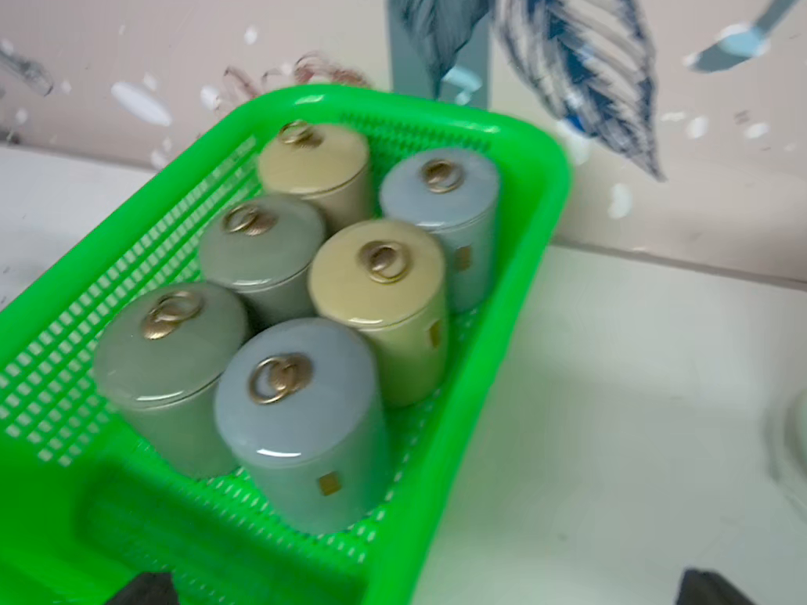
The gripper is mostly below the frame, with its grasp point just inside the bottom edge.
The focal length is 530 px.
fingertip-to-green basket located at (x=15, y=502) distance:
0.300 m
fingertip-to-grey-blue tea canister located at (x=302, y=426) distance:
0.156 m
